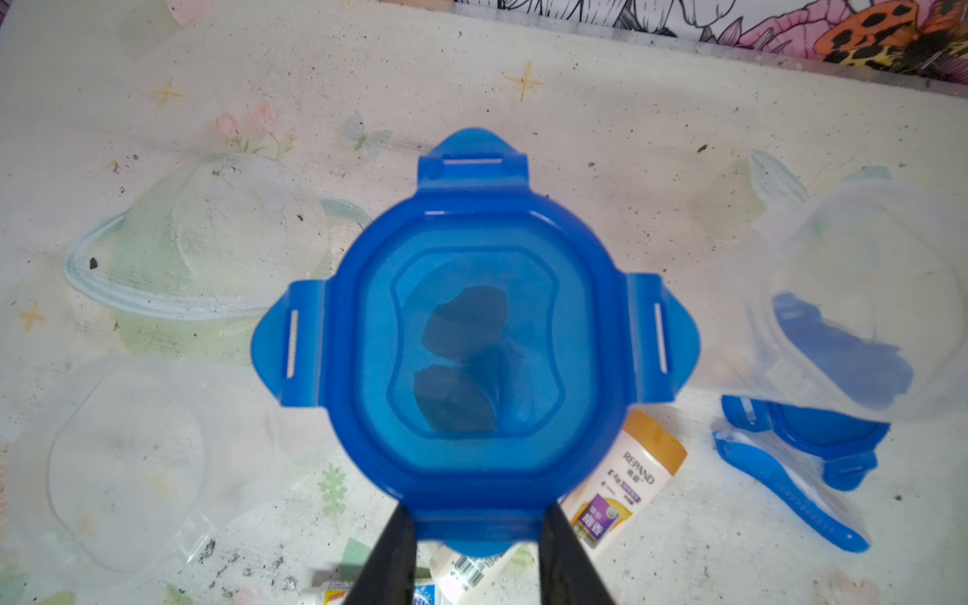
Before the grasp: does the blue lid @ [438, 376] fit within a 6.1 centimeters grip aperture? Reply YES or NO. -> NO
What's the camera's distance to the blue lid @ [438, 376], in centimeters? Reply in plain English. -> The distance from the camera to the blue lid @ [438, 376] is 9.2 centimeters.
